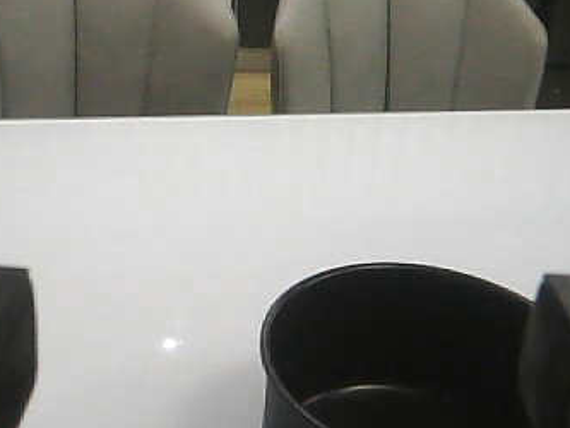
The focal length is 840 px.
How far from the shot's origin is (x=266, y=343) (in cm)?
42.7

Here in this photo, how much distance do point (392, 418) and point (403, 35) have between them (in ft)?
3.425

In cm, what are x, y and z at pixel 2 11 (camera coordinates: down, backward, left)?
(-31.2, -126.8, 43.5)

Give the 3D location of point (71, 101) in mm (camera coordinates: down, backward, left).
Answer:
(-185, -1371, 353)

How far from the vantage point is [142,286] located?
2.061ft

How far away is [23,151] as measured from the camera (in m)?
0.827

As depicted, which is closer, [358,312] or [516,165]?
[358,312]

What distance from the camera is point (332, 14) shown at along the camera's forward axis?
138.6cm

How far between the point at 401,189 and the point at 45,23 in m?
0.747

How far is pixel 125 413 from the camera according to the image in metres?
0.505

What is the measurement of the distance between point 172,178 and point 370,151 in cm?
22.8

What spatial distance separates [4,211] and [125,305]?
181 mm

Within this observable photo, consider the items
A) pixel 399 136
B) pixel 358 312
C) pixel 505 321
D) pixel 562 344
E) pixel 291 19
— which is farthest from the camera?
pixel 291 19

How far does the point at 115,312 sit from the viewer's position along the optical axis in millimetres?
596

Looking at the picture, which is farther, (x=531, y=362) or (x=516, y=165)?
(x=516, y=165)

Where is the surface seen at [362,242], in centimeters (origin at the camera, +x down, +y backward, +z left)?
(2.4, -71.8, -6.5)

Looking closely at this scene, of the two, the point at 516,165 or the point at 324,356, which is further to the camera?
the point at 516,165

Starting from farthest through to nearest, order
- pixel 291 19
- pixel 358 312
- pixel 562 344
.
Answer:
1. pixel 291 19
2. pixel 358 312
3. pixel 562 344

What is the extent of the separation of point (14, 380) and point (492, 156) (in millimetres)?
868

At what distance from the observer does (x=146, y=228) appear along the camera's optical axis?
710mm

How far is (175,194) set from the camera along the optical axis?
2.527 ft

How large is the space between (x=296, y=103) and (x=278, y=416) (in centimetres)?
97.2

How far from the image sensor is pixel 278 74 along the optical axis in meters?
1.316
